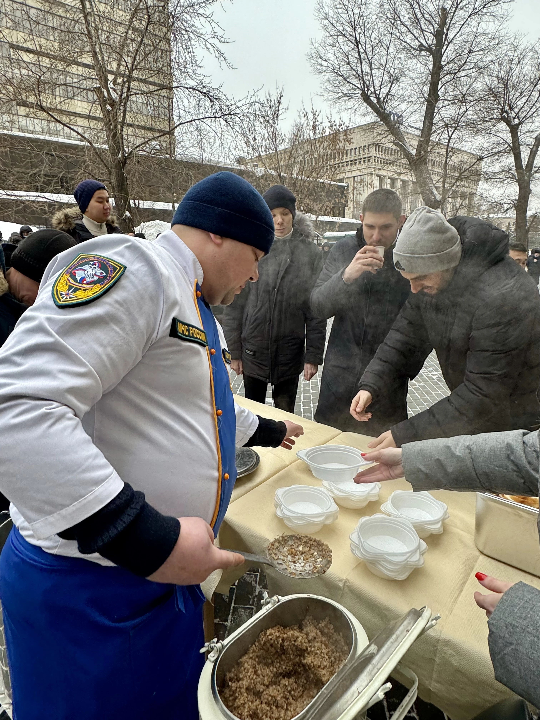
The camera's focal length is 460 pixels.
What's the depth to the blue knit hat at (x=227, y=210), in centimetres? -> 86.7 cm
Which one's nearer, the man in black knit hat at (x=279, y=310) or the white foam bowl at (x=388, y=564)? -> the white foam bowl
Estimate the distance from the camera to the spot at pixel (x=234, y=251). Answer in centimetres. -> 90.5 cm
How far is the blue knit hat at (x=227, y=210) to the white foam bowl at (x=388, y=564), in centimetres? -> 77.7 cm
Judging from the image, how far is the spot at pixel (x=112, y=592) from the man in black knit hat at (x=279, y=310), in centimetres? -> 168.0 cm
